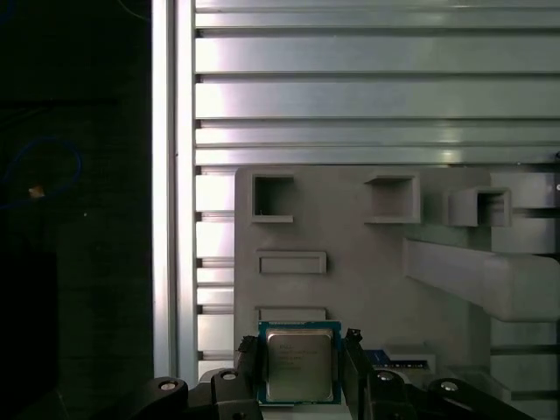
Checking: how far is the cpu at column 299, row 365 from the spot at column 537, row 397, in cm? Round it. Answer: 28 cm
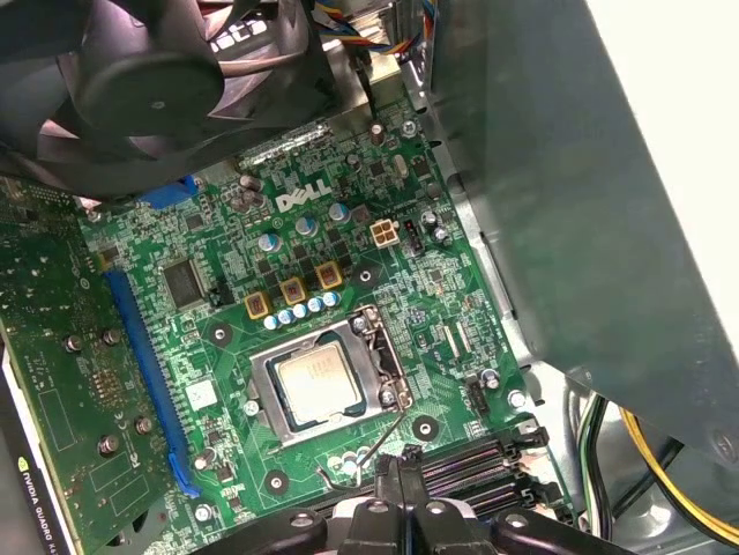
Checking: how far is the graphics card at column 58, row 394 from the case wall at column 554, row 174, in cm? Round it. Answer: 18 cm
